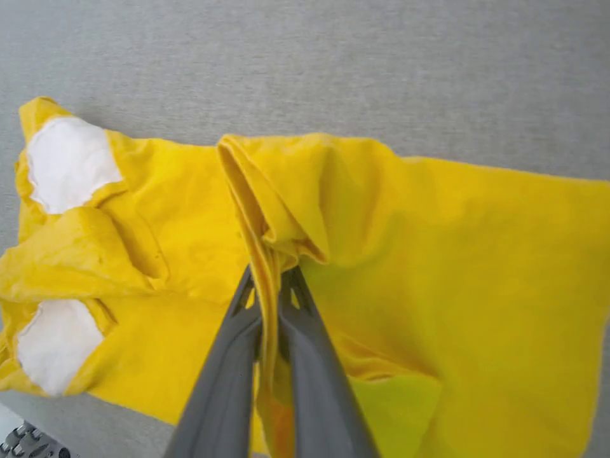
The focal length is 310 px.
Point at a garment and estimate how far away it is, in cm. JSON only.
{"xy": [459, 256], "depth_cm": 12.7}
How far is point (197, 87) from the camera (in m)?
0.200
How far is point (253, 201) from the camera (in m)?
0.098
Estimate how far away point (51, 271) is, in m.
0.178
